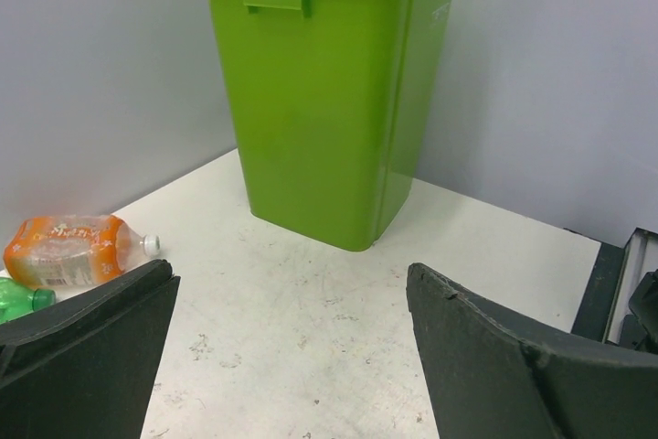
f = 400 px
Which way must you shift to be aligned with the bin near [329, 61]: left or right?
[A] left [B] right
[B] right

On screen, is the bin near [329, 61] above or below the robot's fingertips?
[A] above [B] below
[A] above

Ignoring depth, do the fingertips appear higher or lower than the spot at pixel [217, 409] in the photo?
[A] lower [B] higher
[B] higher

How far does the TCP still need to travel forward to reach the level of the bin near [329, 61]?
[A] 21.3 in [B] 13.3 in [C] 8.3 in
[B] 13.3 in

